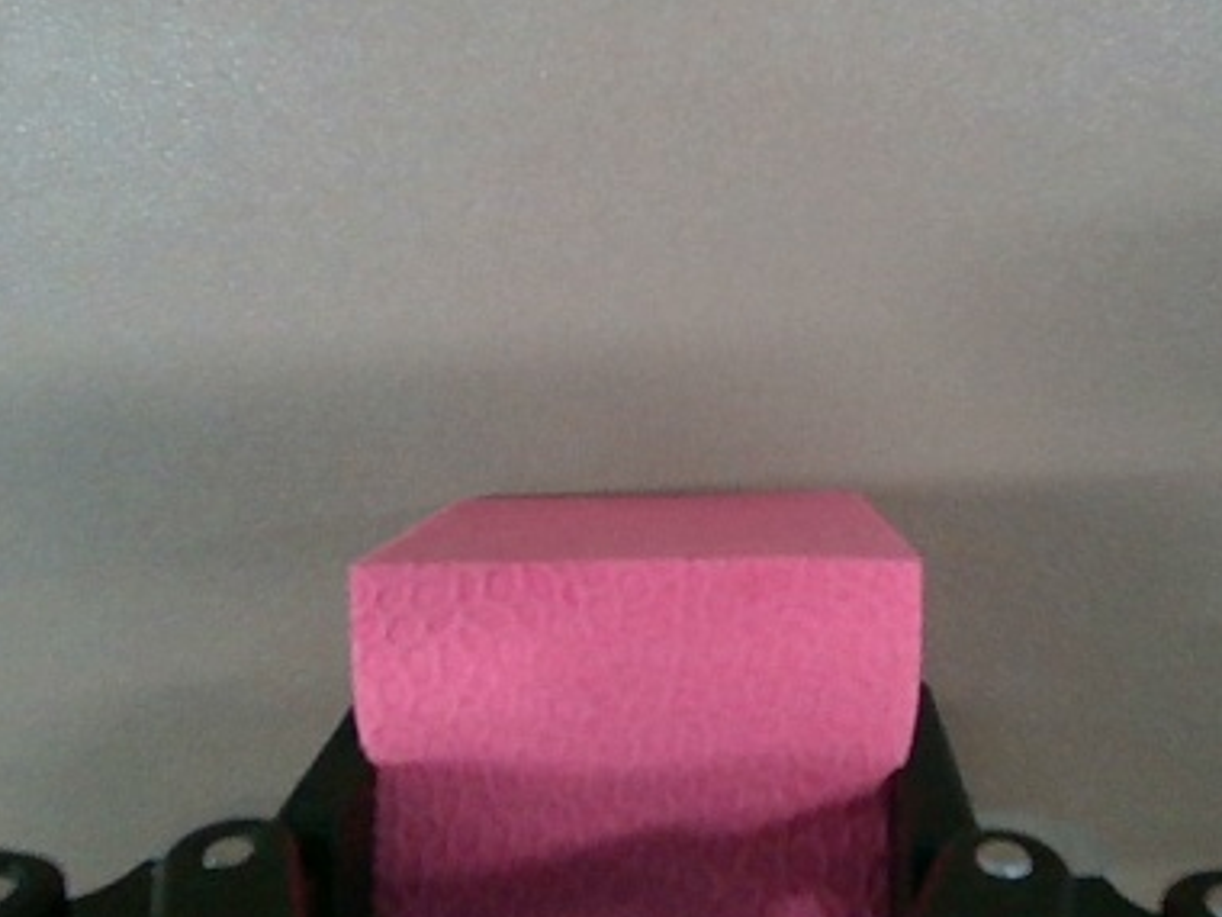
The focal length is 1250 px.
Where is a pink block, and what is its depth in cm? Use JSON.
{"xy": [635, 709], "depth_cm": 13.1}
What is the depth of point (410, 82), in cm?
18.3
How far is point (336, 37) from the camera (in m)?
0.183
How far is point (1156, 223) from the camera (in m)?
0.179
